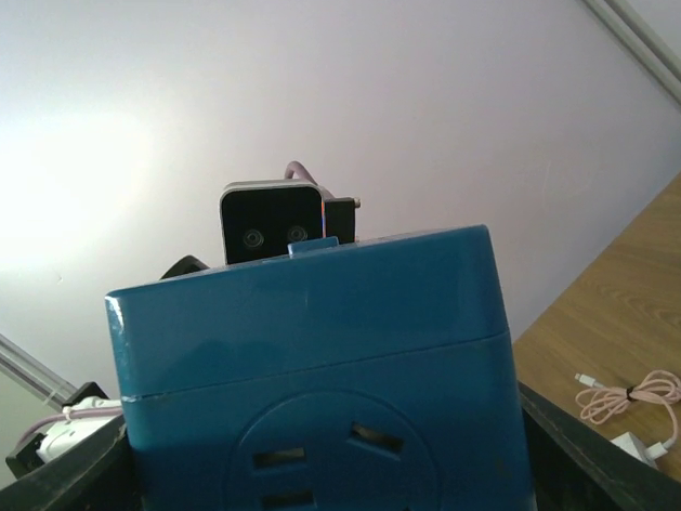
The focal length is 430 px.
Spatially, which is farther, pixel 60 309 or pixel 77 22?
pixel 60 309

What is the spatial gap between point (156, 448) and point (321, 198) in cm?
12.3

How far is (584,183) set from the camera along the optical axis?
668 mm

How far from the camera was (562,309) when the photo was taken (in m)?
0.613

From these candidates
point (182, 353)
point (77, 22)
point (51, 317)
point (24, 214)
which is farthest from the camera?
point (51, 317)

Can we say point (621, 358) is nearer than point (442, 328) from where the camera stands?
No

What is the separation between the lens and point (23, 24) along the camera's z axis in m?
0.595

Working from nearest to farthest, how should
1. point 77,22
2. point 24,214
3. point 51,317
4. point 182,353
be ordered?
point 182,353 → point 77,22 → point 24,214 → point 51,317

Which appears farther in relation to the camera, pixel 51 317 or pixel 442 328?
pixel 51 317

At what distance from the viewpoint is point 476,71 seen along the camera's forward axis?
0.635 meters

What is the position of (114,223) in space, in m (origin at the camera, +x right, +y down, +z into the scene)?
(-0.354, -0.050, 0.659)

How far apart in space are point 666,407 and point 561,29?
535 mm

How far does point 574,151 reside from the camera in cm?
65.8

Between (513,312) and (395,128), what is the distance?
35.8 cm

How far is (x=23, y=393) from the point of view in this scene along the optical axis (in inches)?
28.21

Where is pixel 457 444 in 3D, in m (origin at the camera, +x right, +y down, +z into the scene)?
(0.020, 0.033, 0.073)

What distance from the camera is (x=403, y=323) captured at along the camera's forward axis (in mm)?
72

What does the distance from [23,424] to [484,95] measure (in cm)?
94.2

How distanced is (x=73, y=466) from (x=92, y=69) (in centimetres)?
70.3

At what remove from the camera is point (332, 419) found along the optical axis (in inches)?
2.84

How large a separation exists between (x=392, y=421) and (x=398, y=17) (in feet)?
2.190

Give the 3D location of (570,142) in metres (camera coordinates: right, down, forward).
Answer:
(0.358, -0.176, 0.656)

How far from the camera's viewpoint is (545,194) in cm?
67.0
